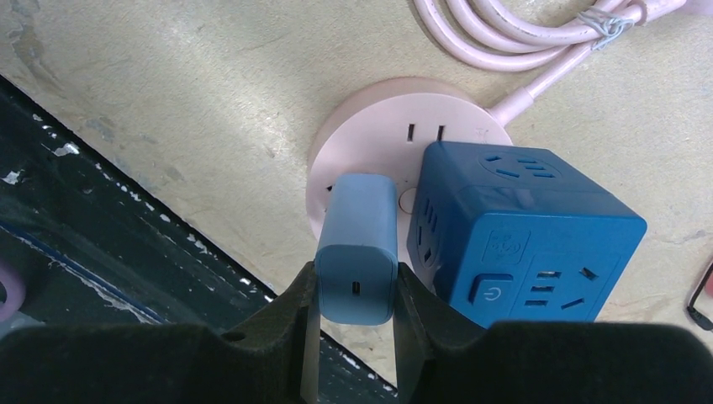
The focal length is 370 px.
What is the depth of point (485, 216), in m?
0.11
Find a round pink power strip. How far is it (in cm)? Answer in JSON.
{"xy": [370, 126], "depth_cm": 14.9}
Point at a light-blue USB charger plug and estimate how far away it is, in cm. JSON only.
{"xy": [357, 231], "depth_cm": 12.2}
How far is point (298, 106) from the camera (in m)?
0.17
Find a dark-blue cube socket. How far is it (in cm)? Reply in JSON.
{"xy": [521, 227], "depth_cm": 10.7}
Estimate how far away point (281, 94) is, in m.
0.17
